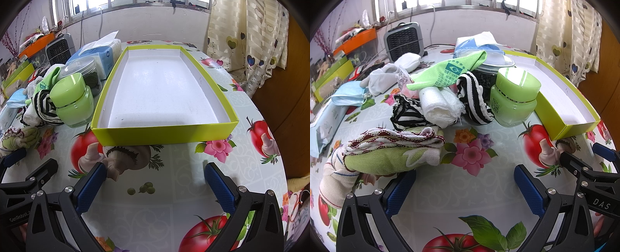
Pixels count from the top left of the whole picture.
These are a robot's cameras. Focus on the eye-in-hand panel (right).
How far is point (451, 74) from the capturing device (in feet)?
0.403

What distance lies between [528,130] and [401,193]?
15.7 cm

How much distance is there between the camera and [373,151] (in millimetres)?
69

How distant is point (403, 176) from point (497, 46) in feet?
0.748

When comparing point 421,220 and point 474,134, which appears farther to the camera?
point 474,134

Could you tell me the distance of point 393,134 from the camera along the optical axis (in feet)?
0.239

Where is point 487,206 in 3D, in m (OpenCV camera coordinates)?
(0.021, 0.068, 0.091)

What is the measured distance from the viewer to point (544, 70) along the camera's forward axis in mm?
257

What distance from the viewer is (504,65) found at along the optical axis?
127mm

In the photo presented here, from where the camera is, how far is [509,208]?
8.9cm

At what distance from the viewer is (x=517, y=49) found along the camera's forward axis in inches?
16.53

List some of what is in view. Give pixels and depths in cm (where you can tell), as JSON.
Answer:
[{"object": "green jar", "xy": [515, 96], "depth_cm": 10.7}, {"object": "blue face mask", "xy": [346, 96]}, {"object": "rolled white towel", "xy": [439, 104], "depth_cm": 9.9}, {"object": "folded green-and-cream cloth", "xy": [387, 157], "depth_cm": 7.1}, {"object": "bright green printed cloth", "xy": [445, 71], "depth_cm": 12.1}]

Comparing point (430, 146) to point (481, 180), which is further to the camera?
point (481, 180)

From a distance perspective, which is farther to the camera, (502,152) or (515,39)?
(515,39)

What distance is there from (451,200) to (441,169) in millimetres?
33

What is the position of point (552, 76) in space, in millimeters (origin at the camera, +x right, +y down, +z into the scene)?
(241, -152, 236)

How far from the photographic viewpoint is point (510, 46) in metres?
0.547

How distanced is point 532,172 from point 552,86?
0.235 metres
